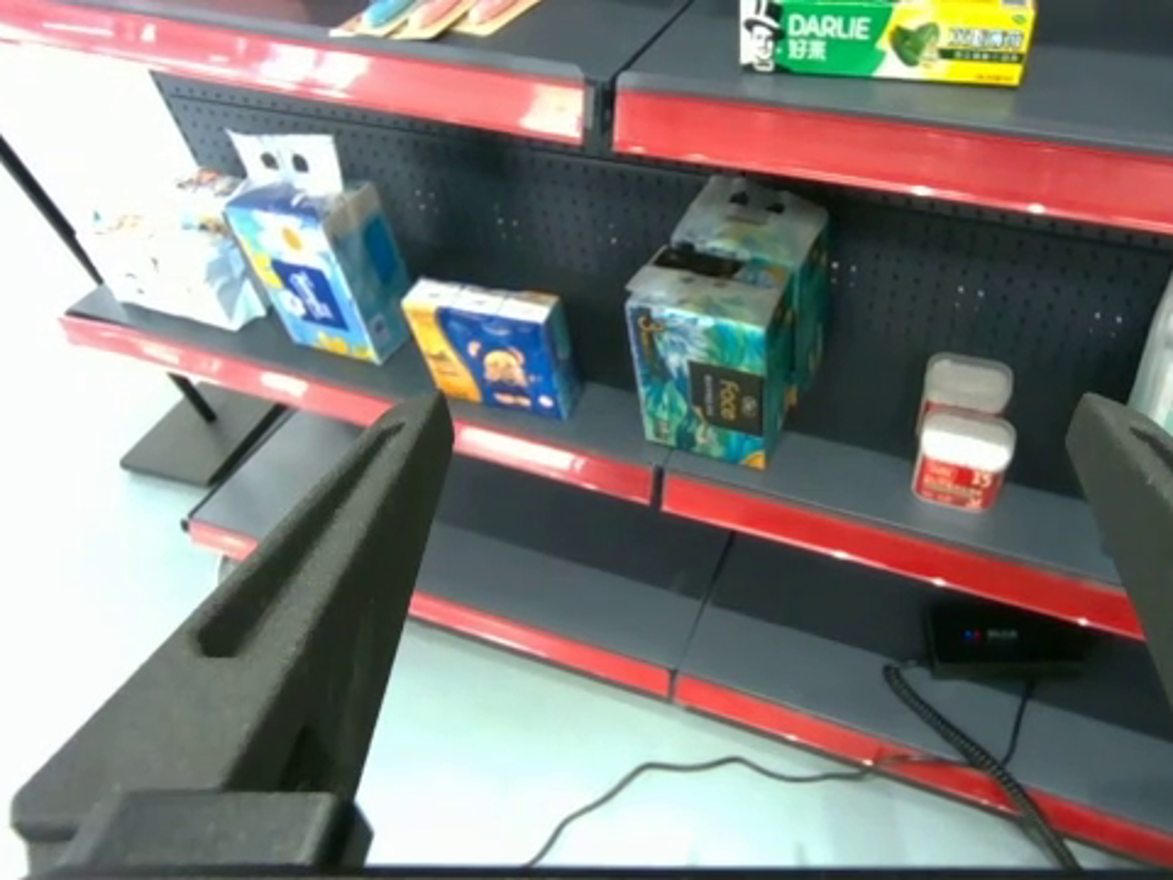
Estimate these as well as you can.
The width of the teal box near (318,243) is 15.3 cm.
